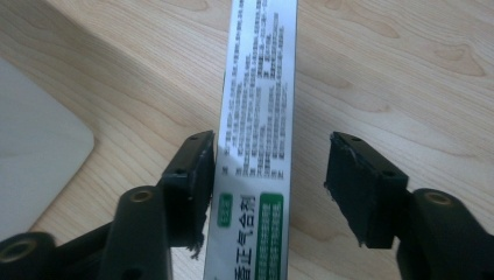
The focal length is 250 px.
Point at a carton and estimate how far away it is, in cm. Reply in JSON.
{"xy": [256, 134], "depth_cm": 9.1}
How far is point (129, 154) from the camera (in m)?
0.19
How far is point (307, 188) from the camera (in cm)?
17.7
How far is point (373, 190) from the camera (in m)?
0.07
